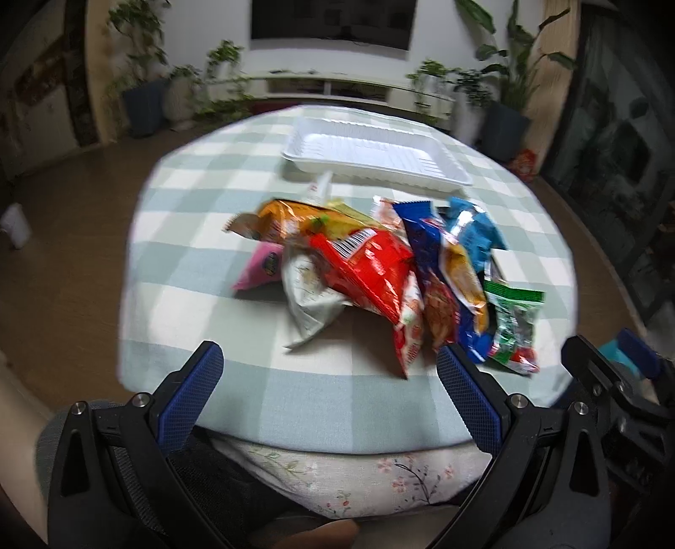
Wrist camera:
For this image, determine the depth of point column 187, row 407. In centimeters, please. 6.9 centimeters
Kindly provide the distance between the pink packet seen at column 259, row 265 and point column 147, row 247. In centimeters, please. 15.5 centimeters
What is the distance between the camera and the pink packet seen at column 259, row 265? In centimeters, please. 22.2 centimeters
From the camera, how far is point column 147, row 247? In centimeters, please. 25.0 centimeters
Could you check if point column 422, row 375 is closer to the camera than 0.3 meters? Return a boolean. true
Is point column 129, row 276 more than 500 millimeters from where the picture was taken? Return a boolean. false
